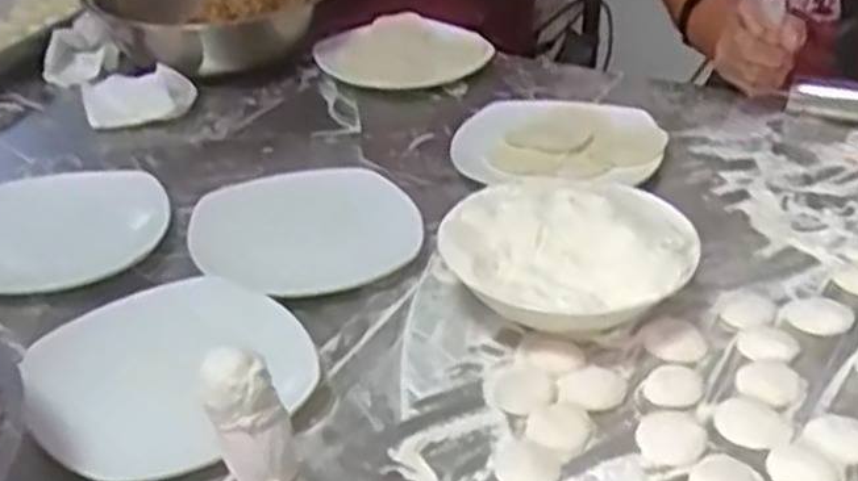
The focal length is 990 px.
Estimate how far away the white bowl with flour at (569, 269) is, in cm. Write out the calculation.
Opposite edges: (437, 249), (699, 265)
Actual span: about 18.1 cm
Apparent span = sqrt((699 - 437)^2 + (265 - 249)^2) = 262 px
Depth = focal length * actual span / apparent span = 990 * 18.1 / 262 = 68.4 cm
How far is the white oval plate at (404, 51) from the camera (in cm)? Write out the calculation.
Opposite edges: (313, 51), (495, 51)
Actual span: about 20.2 cm
Apparent span = 495 - 313 = 182 px
Depth = focal length * actual span / apparent span = 990 * 20.2 / 182 = 109.9 cm
